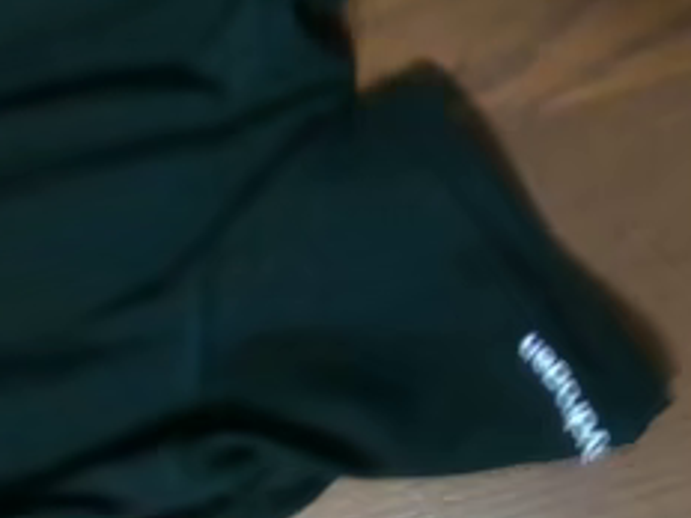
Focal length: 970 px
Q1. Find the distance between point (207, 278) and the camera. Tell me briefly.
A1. 363 mm.

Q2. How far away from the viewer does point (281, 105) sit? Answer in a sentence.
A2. The camera is 363 mm from point (281, 105).

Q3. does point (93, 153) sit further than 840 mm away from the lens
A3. No.

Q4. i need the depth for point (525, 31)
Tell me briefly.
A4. Maybe 346 mm.

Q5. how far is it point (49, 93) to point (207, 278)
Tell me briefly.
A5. About 92 mm, straight-line.

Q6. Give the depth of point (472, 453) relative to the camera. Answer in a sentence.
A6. I'd say 335 mm.

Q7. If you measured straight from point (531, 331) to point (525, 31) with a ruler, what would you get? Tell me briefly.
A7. Around 108 mm, point to point.

